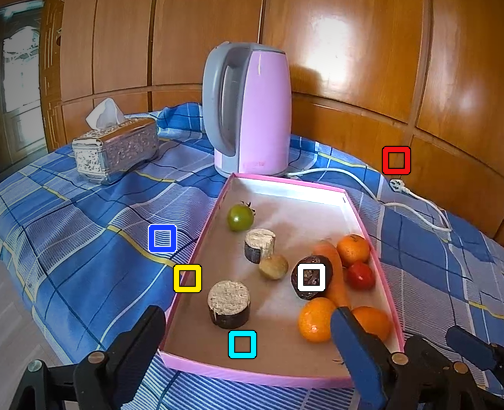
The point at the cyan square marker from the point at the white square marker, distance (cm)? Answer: 8.2 centimetres
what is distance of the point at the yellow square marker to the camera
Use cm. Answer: 19.1 centimetres
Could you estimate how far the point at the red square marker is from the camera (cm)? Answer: 49.0 centimetres
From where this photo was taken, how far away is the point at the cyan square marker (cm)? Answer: 16.4 centimetres
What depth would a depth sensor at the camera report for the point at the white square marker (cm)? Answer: 19.5 centimetres
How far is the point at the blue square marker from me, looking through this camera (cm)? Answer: 26.9 centimetres
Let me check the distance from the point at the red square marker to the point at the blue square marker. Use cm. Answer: 52.2 centimetres
